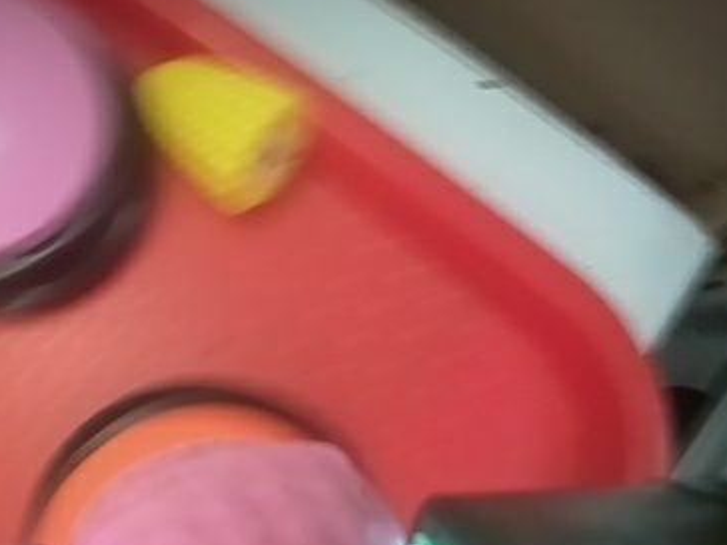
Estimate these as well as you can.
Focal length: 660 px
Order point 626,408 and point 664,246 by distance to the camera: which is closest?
point 626,408
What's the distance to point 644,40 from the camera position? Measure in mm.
190
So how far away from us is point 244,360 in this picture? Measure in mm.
176
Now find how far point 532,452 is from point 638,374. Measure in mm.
34
